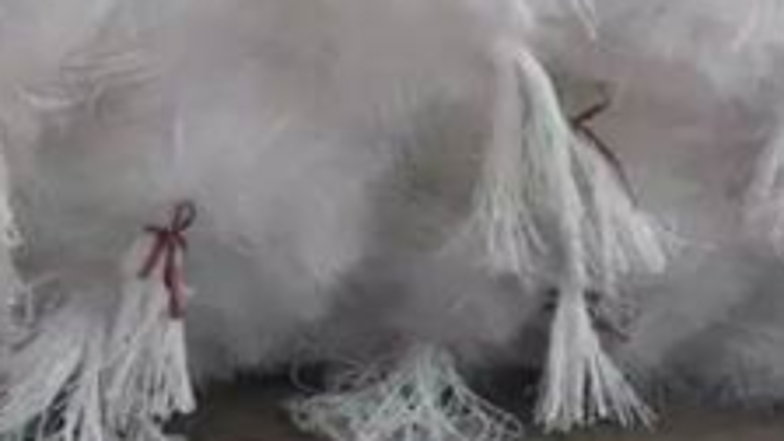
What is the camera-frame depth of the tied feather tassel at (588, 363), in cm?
128.5
